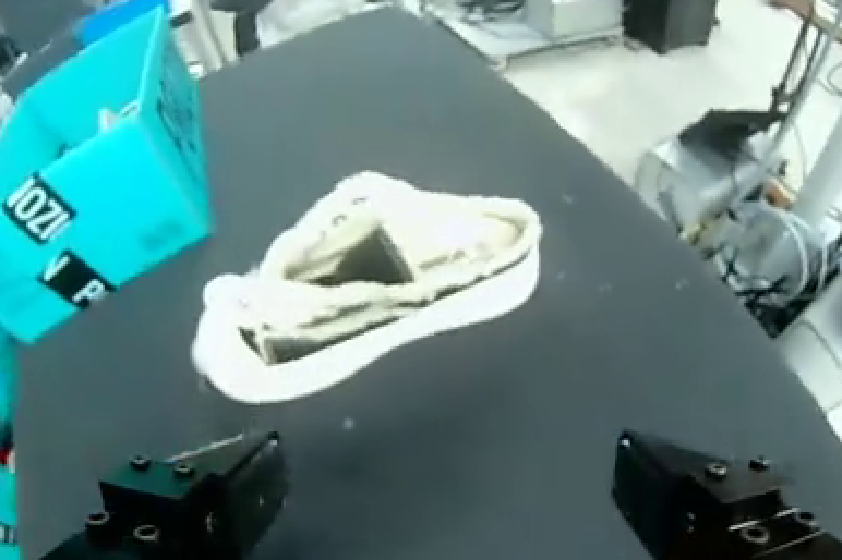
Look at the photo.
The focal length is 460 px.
Distance, the shoebox seen at (88, 190) to the shoe seen at (387, 266)? Report lengths in cm. Answer in JSON. -> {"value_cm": 28.1}
22 cm of clearance, enough for the shoe seen at (387, 266)? Answer in JSON. -> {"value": true}
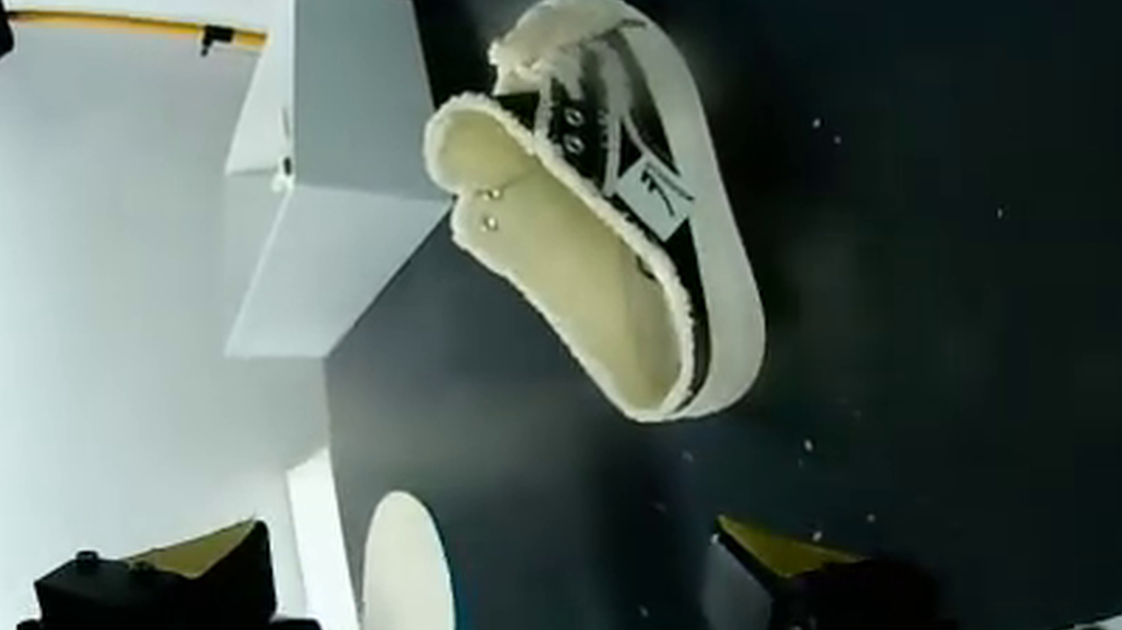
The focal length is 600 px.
Distance, the shoe seen at (580, 170) to the white shoebox seen at (330, 203)? Report lengths in cm. Answer in JSON. -> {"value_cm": 27.9}
